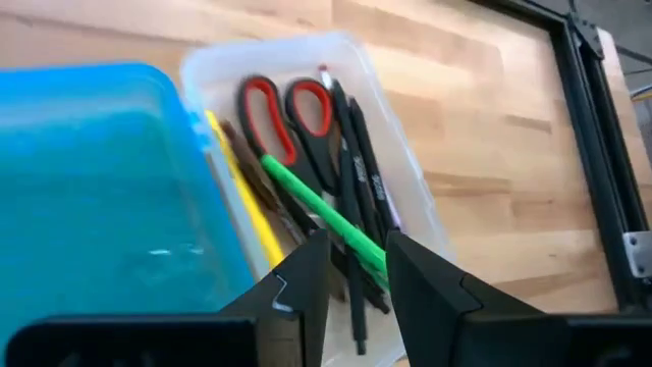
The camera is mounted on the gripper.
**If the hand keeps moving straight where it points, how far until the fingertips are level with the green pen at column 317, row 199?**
9.9 cm forward.

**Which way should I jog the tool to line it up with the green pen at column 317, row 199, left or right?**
Should be left.

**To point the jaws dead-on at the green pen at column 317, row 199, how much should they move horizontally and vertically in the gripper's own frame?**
It's 1.8 cm left and 2.4 cm down in the gripper's frame.

